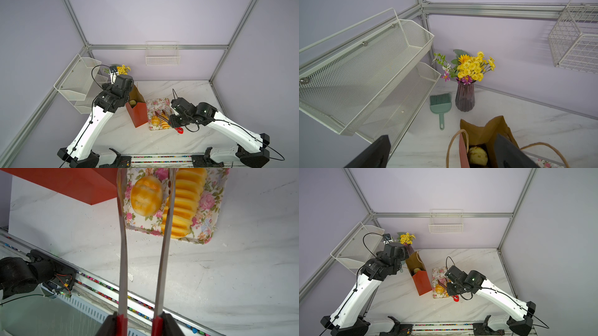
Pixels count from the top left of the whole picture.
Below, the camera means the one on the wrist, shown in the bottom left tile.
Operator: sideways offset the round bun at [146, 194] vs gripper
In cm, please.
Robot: right: 1.6 cm
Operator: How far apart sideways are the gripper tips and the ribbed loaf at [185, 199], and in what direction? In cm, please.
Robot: right: 9.1 cm
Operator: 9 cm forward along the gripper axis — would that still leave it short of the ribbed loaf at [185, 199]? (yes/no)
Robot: yes
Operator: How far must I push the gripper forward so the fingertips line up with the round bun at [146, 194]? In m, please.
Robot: 0.225 m
